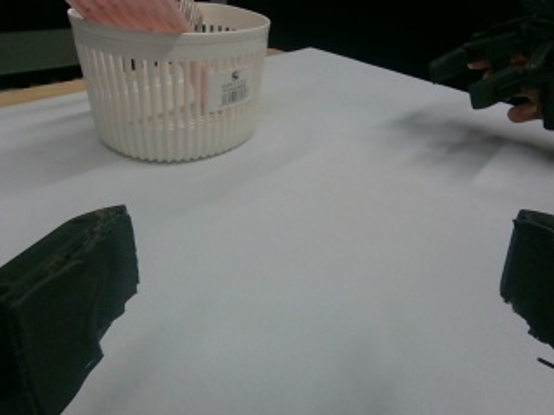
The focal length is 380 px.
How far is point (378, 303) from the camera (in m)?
0.211
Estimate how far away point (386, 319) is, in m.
0.202
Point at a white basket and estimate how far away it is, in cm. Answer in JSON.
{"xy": [173, 83], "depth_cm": 26.7}
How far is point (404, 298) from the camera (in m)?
0.216
